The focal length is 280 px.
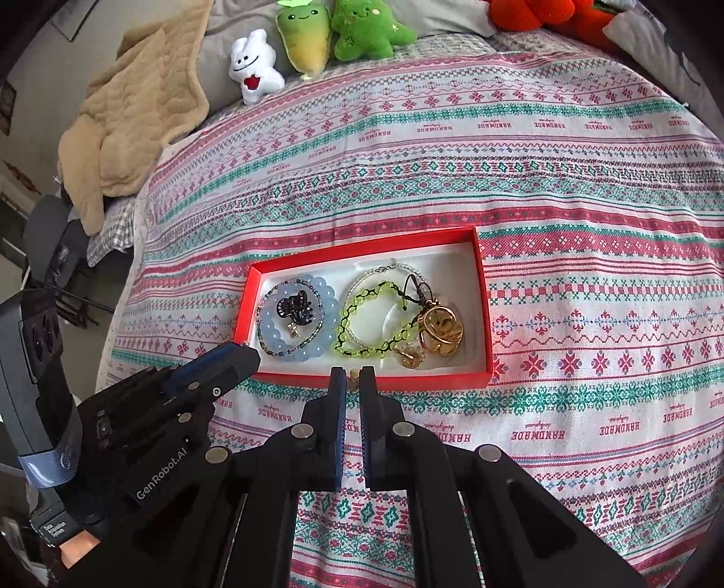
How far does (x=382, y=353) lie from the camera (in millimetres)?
172

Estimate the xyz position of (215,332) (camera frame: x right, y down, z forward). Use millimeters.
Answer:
(-149, 28, 272)

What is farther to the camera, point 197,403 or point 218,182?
point 218,182

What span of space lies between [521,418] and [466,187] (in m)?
0.196

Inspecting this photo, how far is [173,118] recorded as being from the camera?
554 mm

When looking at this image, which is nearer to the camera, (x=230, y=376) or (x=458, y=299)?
(x=230, y=376)

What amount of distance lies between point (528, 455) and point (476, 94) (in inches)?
14.79

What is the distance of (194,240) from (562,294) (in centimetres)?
45.1

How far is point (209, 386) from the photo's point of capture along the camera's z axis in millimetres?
131

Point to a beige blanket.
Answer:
(135,118)

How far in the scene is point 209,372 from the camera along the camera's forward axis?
0.459 feet

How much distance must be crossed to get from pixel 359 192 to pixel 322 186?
4.8 centimetres

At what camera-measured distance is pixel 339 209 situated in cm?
26.5

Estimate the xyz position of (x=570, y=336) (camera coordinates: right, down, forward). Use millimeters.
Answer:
(153, 21, 153)

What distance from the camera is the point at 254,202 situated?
1.052ft

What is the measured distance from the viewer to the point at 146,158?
625mm

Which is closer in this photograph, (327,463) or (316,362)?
(327,463)

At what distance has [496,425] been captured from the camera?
6.08 inches
